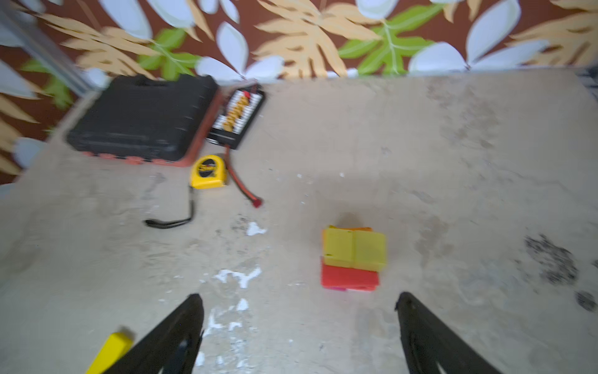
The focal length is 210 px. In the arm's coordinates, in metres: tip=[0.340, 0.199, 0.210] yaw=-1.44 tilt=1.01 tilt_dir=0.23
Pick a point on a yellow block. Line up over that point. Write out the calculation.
Yellow block: at (117, 346)
Where the gripper would land: (320, 314)
Gap right in the picture ≈ -0.259 m
Gap up in the picture ≈ -0.029 m
Picture right, in the arm's axes = (cos(yaw), sin(yaw)) = (cos(-1.44), sin(-1.44)) = (0.130, -0.991)
Picture up, in the arm's axes = (-sin(yaw), cos(yaw)) = (0.991, 0.130)
Move = gap right × picture right + gap up × picture up = -0.259 × (0.130, -0.991) + (-0.029) × (0.991, 0.130) = (-0.062, 0.253) m
Goal = tip + move = (0.340, 0.199) + (-0.062, 0.253) = (0.278, 0.452) m
Distance to move = √((-0.062)² + 0.253²) = 0.260 m
Lined up before the move (within 0.02 m)? 0.260 ≥ 0.02, so no
